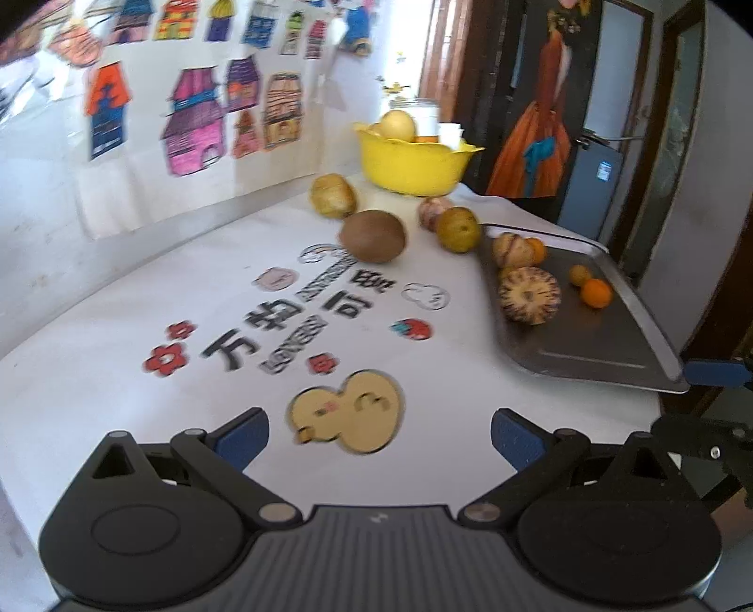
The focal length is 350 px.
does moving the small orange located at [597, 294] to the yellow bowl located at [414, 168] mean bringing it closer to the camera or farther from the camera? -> farther
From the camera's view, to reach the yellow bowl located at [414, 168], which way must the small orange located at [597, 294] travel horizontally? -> left
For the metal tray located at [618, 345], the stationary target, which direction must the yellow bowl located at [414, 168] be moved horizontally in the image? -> right
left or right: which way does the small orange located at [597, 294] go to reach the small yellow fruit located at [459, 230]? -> left
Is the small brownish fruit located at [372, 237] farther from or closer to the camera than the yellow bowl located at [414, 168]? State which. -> closer
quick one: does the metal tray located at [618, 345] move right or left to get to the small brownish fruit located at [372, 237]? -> left
